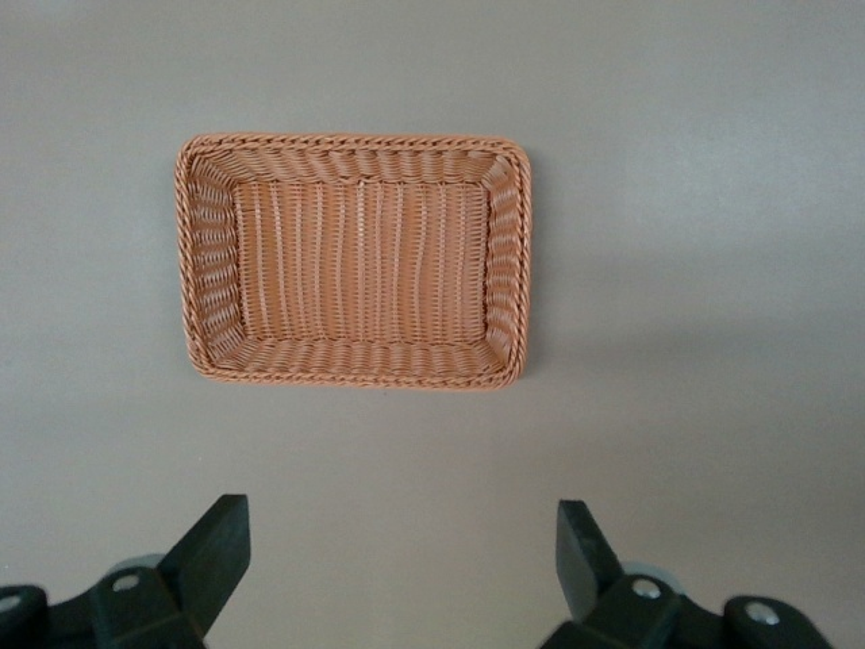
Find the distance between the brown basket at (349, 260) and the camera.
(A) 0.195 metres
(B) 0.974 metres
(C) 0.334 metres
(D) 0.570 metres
D
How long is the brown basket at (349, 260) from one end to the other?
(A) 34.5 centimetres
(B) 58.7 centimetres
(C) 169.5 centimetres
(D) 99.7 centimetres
A
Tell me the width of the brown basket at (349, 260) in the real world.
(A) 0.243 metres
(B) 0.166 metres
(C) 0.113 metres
A
